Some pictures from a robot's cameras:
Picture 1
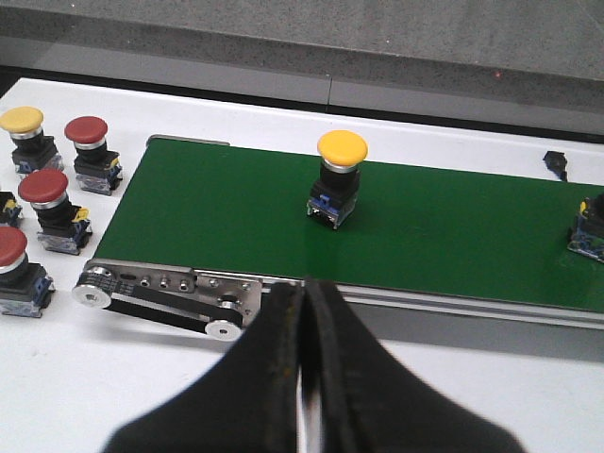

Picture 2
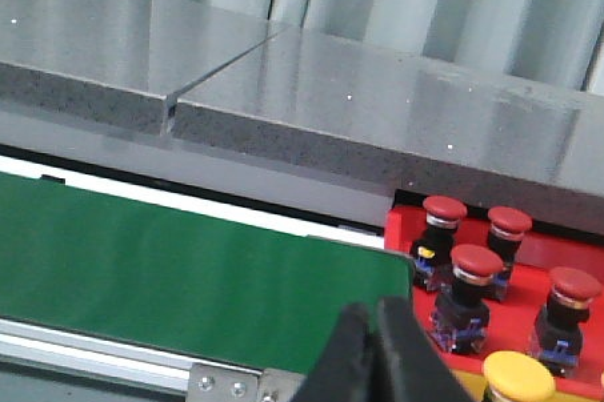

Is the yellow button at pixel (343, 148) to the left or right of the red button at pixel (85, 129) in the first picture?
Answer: Right.
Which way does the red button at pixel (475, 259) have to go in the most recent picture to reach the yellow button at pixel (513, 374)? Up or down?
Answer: Down.
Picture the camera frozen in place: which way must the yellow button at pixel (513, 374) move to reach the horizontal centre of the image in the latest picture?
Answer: Left.
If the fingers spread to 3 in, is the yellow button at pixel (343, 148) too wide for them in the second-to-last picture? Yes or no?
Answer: No.
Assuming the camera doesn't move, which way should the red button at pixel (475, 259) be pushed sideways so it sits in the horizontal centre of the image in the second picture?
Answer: Left.
